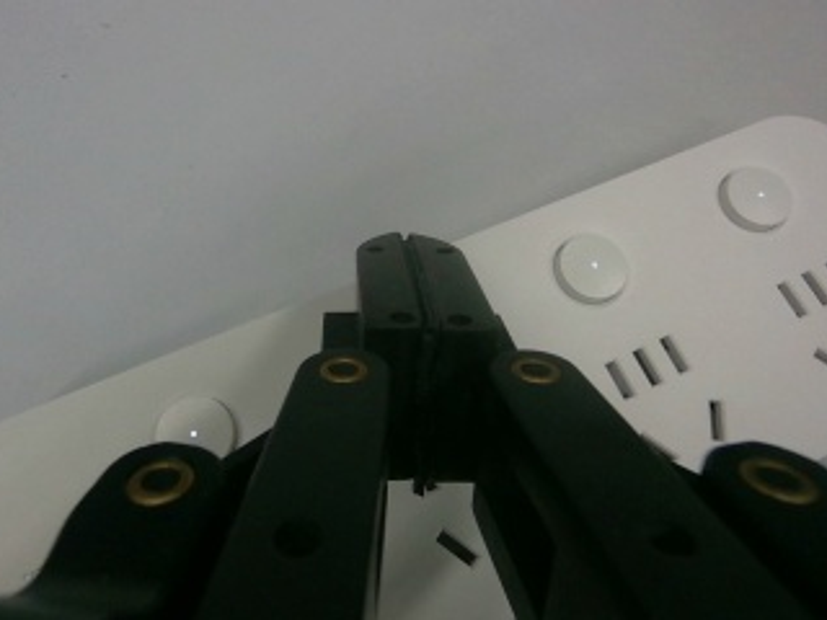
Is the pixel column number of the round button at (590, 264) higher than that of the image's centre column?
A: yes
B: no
A: yes
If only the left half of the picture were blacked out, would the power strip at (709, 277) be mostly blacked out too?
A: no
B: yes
A: no
